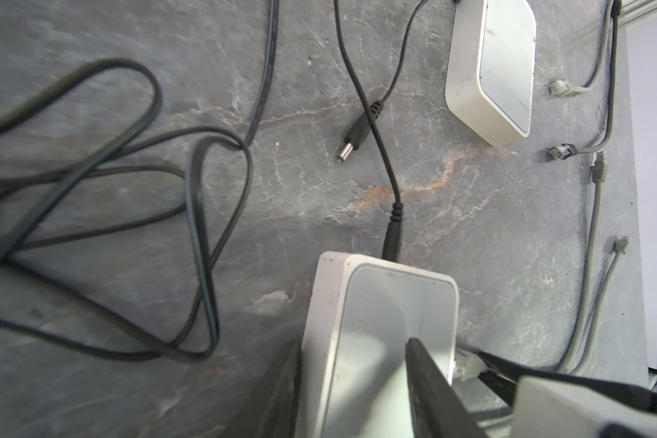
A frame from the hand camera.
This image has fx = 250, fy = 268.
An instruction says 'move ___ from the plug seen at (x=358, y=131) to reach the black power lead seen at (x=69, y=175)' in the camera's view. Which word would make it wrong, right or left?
Right.
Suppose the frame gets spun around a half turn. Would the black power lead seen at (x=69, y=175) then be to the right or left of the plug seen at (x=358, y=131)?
Right.
